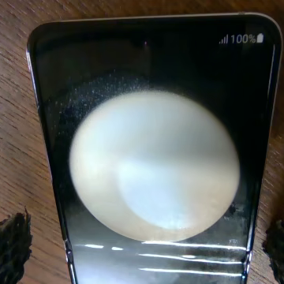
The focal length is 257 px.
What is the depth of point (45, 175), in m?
0.11
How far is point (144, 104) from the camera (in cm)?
8.1
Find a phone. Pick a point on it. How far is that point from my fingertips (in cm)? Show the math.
Where the fingertips would meet: at (151, 234), depth ≈ 9.5 cm
Phone: at (153, 118), depth ≈ 8.2 cm
Ahead = object depth − fingertip depth = 8.2 − 9.5 = -1.3 cm
Right of the fingertips ≈ 0.1 cm
Down from the fingertips ≈ -4.1 cm
Distance = √(ahead² + right² + down²) = √((-1.3)² + 0.1² + (-4.1)²) = 4.3 cm
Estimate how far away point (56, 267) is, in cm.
12.2
